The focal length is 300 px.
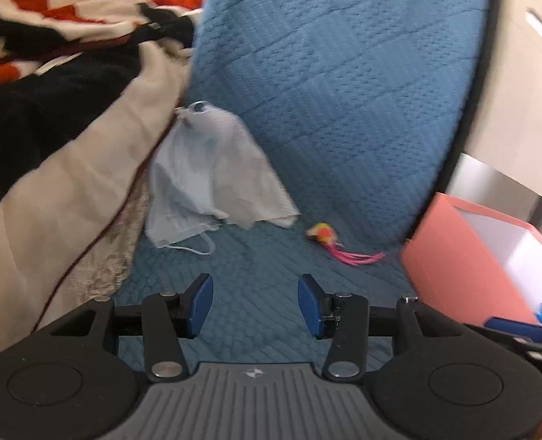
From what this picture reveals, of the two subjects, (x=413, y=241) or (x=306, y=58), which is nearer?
(x=306, y=58)

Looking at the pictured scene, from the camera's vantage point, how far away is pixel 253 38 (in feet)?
0.998

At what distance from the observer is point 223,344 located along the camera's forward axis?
245 mm

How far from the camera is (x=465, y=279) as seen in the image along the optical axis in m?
0.296

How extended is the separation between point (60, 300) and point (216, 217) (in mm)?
231

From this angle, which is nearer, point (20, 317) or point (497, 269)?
point (20, 317)

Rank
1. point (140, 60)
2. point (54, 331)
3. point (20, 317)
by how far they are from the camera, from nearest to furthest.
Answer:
point (54, 331) → point (20, 317) → point (140, 60)

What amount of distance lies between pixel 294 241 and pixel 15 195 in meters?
0.324

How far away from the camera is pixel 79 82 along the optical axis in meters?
0.198

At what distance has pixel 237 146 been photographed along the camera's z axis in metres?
0.362

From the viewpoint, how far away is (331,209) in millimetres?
421

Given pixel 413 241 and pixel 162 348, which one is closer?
pixel 162 348

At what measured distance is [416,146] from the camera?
0.363 metres

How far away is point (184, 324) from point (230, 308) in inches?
7.65

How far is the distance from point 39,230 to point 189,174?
0.215m

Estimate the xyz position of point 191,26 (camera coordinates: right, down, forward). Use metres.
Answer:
(-0.142, -0.354, 0.452)

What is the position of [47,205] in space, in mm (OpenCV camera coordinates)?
(-135, -8, 145)

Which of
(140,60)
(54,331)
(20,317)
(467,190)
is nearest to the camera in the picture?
(54,331)

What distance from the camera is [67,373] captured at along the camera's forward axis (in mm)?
50

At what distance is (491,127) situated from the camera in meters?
0.348

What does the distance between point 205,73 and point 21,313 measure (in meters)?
0.310

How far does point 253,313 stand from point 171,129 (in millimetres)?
216

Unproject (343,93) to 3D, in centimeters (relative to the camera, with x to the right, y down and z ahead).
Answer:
(9.0, -15.4, 33.9)
